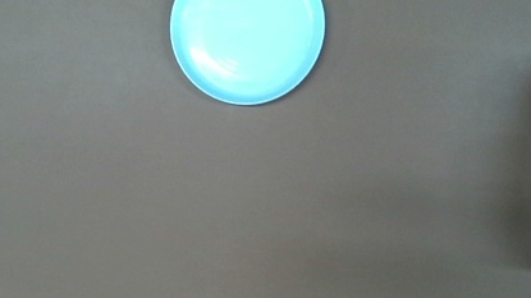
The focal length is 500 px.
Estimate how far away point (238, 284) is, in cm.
65.2
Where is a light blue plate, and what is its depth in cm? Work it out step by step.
Location: (247, 24)
Edge pixels: (170, 25), (324, 25)
Size in pixels = 324 - 170 = 154 px
Actual size ~ 18.5 cm
Depth = focal length * actual size / size in pixels = 500 * 18.5 / 154 = 60.1 cm
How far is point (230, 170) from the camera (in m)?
0.635
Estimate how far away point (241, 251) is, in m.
0.646
